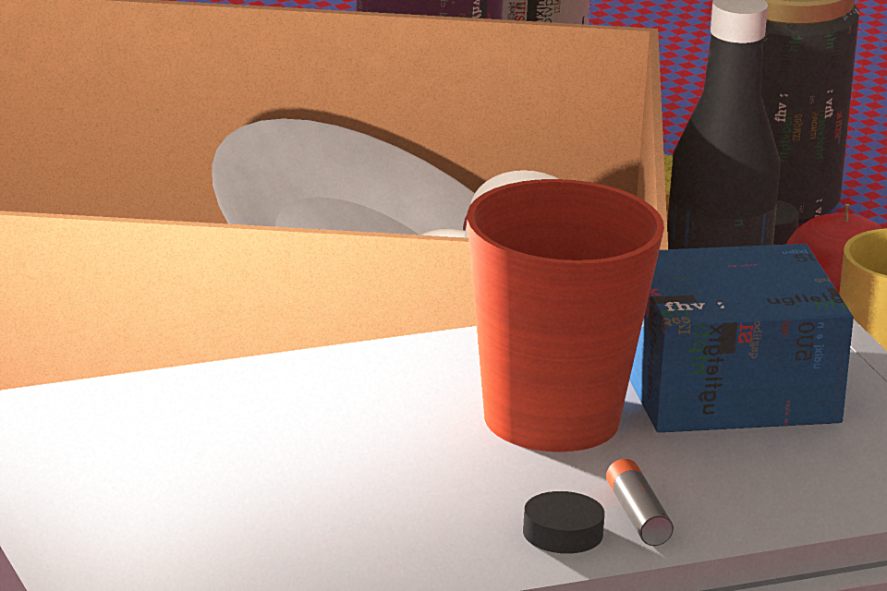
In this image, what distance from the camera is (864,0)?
2.922 m

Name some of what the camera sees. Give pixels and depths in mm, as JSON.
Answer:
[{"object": "box", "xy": [742, 340], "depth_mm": 1795}, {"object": "cap", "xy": [564, 522], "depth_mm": 1711}]

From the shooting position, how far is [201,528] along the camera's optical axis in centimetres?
171.3

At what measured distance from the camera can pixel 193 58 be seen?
2421 millimetres

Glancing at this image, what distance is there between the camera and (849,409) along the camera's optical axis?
6.027 feet

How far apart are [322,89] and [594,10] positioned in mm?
491

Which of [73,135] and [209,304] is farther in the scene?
[73,135]

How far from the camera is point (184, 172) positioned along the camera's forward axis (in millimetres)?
2453

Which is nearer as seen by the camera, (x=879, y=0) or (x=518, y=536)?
(x=518, y=536)

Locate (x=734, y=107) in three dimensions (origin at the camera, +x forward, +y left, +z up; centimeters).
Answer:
(229.7, -15.9, 10.3)

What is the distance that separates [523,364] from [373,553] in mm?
118

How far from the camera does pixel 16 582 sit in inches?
65.94

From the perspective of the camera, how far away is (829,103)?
2549 mm

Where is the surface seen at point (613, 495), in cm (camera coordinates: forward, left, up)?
(175.6, -7.1, -8.4)

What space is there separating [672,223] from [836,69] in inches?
9.99

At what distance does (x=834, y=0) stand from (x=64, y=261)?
23.23 inches

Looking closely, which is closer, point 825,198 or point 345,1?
point 825,198

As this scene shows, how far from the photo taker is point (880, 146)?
2.697m
